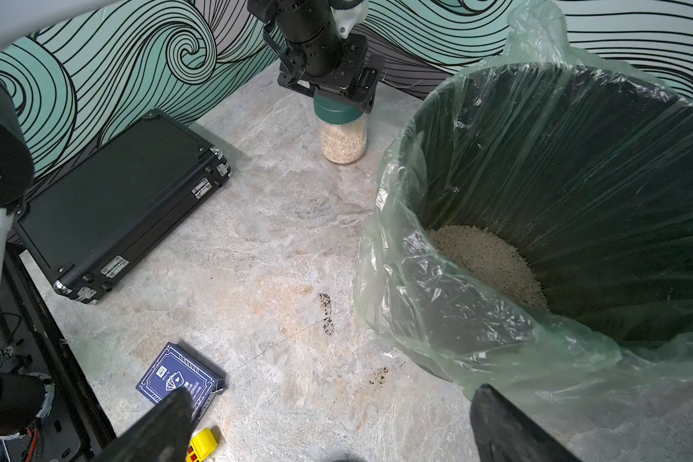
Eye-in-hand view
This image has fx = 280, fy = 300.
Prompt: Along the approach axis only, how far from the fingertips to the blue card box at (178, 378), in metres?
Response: 0.177 m.

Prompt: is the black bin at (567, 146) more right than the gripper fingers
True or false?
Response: True.

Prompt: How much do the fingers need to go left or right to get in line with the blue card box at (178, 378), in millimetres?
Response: 186 mm left.

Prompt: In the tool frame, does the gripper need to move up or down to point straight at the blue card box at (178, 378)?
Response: Down.

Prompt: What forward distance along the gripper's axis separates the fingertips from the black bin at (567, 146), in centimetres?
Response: 18.7 cm.

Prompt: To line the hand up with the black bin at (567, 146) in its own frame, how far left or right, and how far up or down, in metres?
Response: 0.204 m right, 0.048 m up.

